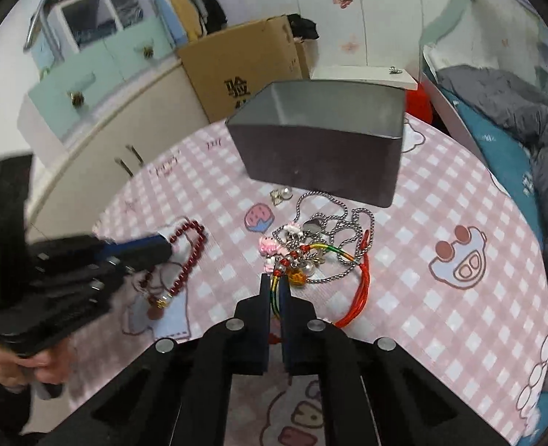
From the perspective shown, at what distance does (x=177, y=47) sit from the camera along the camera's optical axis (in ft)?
2.613

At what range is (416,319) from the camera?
0.117 meters

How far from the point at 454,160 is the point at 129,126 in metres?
0.890

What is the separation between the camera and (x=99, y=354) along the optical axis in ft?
0.484

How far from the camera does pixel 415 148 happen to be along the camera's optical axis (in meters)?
0.198

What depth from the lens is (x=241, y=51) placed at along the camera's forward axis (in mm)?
700

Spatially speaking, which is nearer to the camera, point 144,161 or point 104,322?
point 104,322

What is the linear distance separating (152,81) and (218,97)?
1.078ft

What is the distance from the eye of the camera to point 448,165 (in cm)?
17.5

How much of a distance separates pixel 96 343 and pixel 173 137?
2.939ft

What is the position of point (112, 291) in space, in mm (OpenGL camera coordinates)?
(-99, -42, -108)

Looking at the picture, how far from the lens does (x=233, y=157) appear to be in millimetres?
260

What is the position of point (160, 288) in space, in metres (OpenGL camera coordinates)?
(-0.102, -0.058, -0.180)

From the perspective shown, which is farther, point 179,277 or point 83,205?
point 83,205

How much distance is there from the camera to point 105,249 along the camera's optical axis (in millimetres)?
136

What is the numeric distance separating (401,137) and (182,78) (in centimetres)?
106.1

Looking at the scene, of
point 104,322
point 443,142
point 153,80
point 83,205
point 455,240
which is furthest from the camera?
point 153,80

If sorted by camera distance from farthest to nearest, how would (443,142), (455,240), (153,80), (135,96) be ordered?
(153,80) → (135,96) → (443,142) → (455,240)

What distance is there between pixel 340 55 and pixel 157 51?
1.119m

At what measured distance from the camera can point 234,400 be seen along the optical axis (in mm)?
115

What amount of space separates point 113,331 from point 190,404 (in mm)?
192

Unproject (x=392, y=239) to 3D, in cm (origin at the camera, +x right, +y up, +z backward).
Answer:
(8.9, -1.2, -15.4)

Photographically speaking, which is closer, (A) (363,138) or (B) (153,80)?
(A) (363,138)
